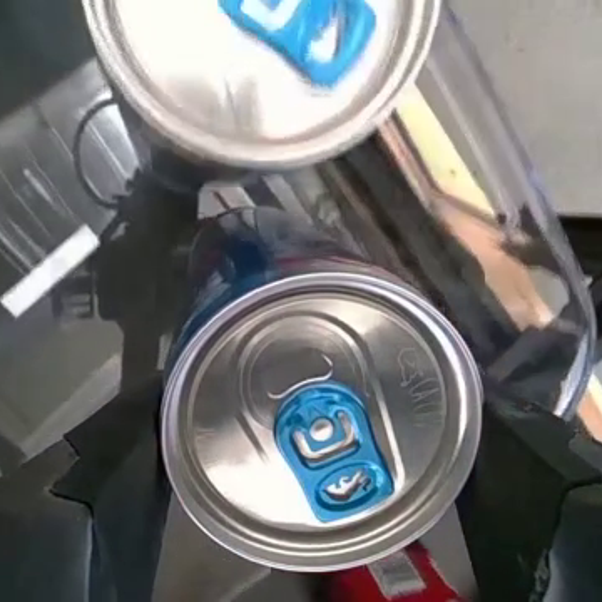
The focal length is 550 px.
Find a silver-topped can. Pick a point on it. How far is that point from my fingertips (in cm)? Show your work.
Where the fingertips would meet: pixel (289, 397), depth ≈ 10.9 cm
Silver-topped can: pixel (258, 82), depth ≈ 7.8 cm
Ahead = object depth − fingertip depth = 7.8 − 10.9 = -3.1 cm
Right of the fingertips ≈ -0.7 cm
Down from the fingertips ≈ -5.0 cm
Straight-line distance = √(ahead² + right² + down²) = √((-3.1)² + (-0.7)² + (-5.0)²) = 5.9 cm
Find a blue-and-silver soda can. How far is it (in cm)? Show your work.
Location: (321, 418)
Edge pixels: (291, 570), (352, 253)
Apparent size = √((352 − 291)² + (570 − 253)²) = 323 px
True size ≈ 5.0 cm
Depth = focal length × true size / apparent size = 550 × 5.0 / 323 = 8.5 cm
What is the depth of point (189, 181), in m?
0.212
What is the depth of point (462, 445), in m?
0.082
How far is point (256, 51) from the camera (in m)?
0.077
